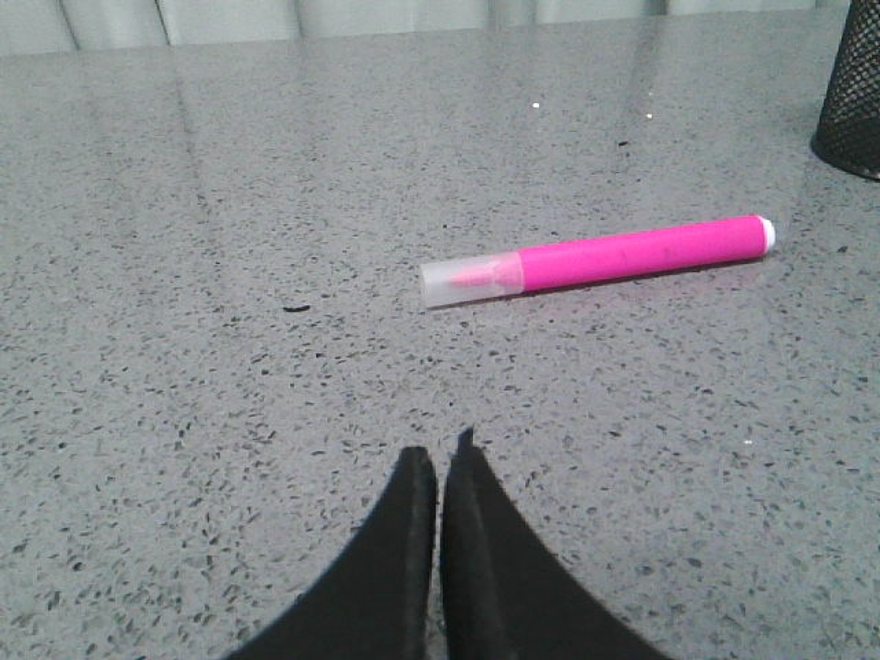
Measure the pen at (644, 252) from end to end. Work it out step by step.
Physical span ≈ 12.9 cm
Edges: (422, 287), (775, 233)
Span in pixels = √((775 - 422)² + (287 - 233)²) = 357 px
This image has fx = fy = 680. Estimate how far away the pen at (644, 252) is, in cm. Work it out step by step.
Depth = focal length × physical span / span in pixels = 680 × 12.9 / 357 = 24.6 cm
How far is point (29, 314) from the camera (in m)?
0.24
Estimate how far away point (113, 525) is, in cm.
16.7
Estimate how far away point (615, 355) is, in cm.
21.2
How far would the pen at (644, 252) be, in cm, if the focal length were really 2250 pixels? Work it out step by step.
Depth = focal length × physical span / span in pixels = 2250 × 12.9 / 357 = 81.3 cm
